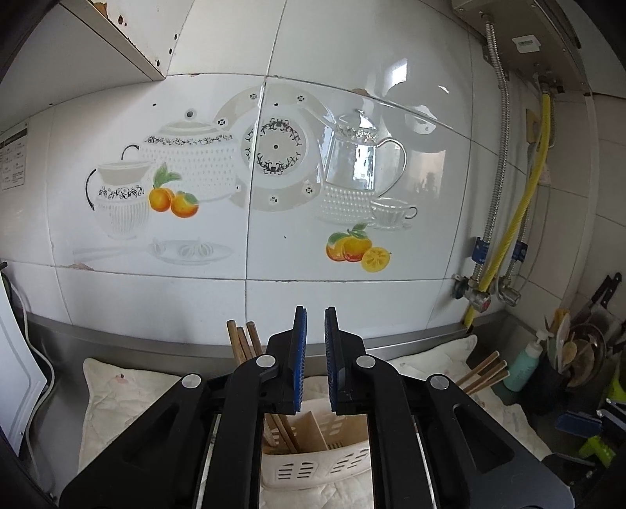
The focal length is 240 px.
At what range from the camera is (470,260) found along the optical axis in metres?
0.40

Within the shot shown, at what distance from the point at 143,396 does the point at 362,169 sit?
18.72 inches

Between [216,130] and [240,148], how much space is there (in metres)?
0.04

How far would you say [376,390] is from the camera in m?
0.06

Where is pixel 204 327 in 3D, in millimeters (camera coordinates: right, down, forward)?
(-157, 104, 304)

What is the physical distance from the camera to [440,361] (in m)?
0.42

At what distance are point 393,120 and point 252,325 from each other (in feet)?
0.97

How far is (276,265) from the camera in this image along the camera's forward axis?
30.2cm

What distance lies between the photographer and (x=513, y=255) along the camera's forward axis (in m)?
0.39

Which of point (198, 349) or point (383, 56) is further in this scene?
point (198, 349)

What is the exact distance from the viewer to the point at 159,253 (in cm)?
25.5

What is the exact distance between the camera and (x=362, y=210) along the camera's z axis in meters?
0.31

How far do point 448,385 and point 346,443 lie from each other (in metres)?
0.30

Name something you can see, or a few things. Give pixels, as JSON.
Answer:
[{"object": "holder", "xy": [317, 466]}, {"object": "white appliance", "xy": [16, 372]}]

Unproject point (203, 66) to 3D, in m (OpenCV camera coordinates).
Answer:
(-0.130, -0.216, 0.194)

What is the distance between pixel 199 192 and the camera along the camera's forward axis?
0.25 metres

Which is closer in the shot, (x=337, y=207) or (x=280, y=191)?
(x=280, y=191)

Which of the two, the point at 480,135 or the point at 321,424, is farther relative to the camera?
the point at 480,135
